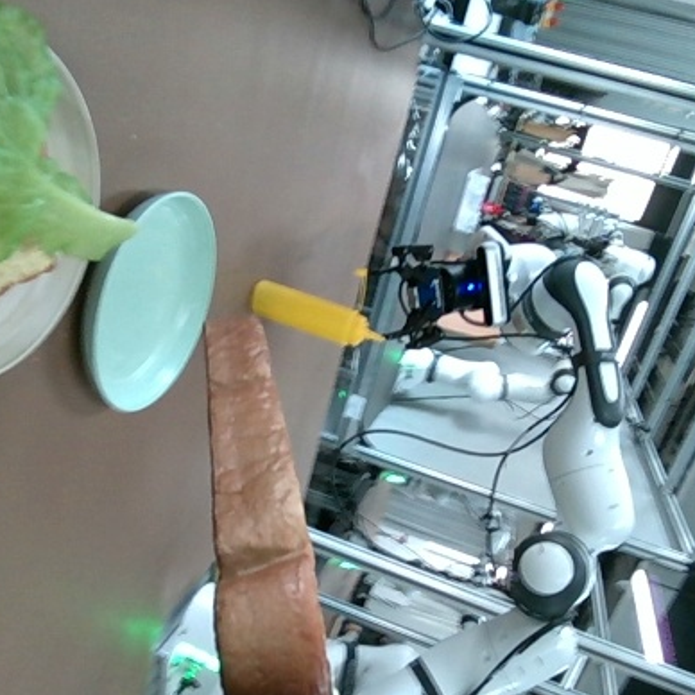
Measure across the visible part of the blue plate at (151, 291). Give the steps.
Actual span ≈ 19.8 cm
Edge pixels: (121, 408), (175, 193)
Span in the image = √((175 − 121)² + (408 − 193)²) = 222 px
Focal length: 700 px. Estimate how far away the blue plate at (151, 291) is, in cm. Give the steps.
Distance from the camera = focal length × actual span / span in the image = 700 × 19.8 / 222 = 62.4 cm
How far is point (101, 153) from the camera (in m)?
0.511
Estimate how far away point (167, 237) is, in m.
0.631
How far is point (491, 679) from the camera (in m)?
1.063
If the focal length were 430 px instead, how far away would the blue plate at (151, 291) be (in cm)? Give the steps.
Distance from the camera = focal length × actual span / span in the image = 430 × 19.8 / 222 = 38.4 cm
